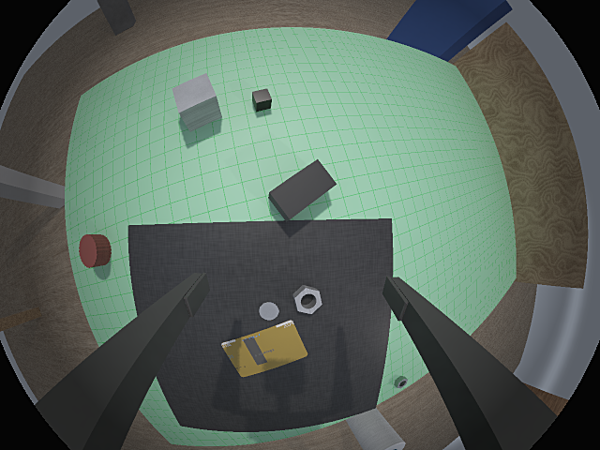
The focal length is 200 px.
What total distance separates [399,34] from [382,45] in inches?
48.09

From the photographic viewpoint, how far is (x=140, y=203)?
0.571 ft

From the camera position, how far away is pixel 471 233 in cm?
26.7

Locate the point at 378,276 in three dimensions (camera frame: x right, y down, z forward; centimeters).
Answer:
(9.4, 6.1, 22.2)

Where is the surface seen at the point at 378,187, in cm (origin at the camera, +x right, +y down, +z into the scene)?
(9.6, -4.5, 22.9)

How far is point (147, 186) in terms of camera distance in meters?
0.177

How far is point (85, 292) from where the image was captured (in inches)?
5.74

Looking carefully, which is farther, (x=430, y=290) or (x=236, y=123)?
(x=430, y=290)

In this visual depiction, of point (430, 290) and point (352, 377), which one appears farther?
point (430, 290)

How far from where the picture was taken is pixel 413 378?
0.230 metres

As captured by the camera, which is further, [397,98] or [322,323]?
[397,98]

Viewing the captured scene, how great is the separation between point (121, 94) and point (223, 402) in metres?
0.462

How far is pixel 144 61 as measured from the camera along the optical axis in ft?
0.571

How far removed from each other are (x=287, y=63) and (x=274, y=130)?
12.3 centimetres

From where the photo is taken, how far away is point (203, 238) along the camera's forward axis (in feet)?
0.614

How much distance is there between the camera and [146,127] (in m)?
0.177

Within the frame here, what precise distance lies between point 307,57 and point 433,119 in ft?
0.783
